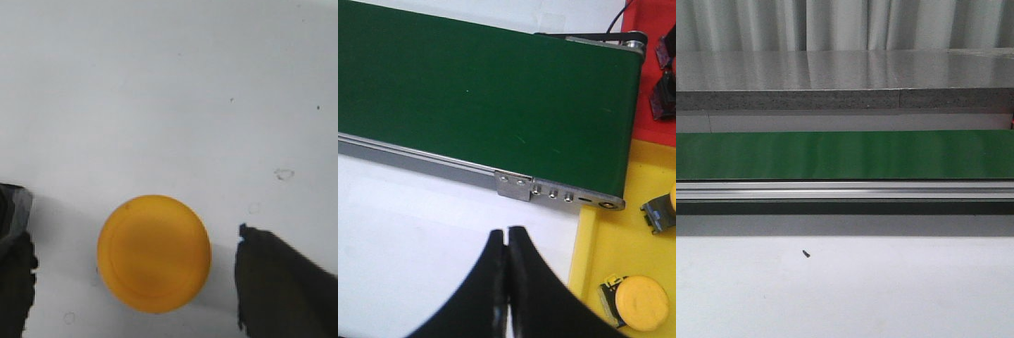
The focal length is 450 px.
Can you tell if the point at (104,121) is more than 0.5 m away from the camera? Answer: no
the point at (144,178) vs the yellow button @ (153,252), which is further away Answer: the point at (144,178)
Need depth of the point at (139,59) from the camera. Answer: about 0.250 m
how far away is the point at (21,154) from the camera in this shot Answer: about 0.235 m
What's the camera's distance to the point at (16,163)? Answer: about 0.234 m
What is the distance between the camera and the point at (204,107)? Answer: about 0.243 m
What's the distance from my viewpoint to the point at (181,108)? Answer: about 0.243 m
